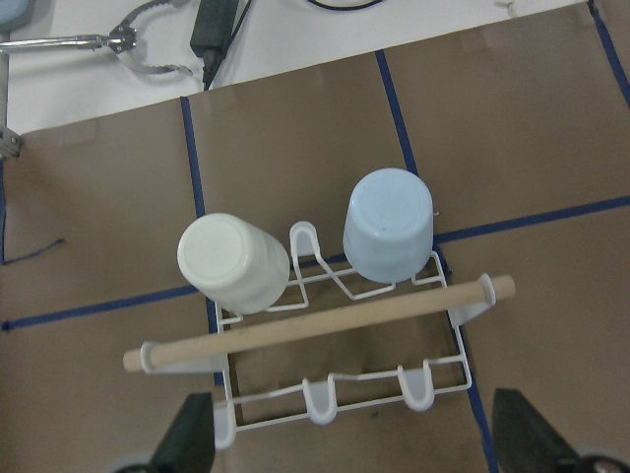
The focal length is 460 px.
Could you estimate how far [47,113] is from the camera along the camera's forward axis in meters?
0.660

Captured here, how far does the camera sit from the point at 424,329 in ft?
1.455

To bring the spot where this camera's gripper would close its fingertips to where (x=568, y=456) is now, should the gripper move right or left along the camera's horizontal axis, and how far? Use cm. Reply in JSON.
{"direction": "right", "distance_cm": 4.9}

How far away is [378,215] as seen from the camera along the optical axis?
0.318m

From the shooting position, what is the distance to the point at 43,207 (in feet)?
1.759

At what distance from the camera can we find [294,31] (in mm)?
643

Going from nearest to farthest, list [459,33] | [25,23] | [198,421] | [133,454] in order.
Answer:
[198,421], [133,454], [459,33], [25,23]

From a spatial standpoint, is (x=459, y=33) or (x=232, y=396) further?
(x=459, y=33)

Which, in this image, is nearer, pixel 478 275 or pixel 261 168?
pixel 478 275

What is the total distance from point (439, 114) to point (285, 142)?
171 mm

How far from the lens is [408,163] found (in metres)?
0.490

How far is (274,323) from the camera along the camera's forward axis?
29.1 centimetres

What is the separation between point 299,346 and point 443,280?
0.157 m

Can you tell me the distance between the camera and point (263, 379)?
0.452 metres

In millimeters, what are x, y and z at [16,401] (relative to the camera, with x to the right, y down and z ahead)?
(-318, 174, 481)

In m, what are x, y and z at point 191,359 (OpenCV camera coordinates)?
(-0.080, 0.078, 0.290)

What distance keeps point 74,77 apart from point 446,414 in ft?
2.195

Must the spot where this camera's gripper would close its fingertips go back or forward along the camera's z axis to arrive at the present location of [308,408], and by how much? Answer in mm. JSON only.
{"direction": "forward", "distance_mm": 129}

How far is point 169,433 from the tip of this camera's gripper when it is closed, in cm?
6.5

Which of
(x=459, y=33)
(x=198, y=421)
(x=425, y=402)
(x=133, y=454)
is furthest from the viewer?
(x=459, y=33)

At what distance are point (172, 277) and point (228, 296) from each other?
0.184 metres

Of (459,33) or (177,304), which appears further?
(459,33)

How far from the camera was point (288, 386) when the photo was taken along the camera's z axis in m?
0.447

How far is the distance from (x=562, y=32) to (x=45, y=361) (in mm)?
668

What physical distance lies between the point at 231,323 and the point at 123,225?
173mm

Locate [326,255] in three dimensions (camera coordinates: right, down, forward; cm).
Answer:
(1.0, 2.0, 47.6)

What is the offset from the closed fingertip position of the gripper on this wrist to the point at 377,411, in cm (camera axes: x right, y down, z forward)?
(4.5, 10.7, 27.2)
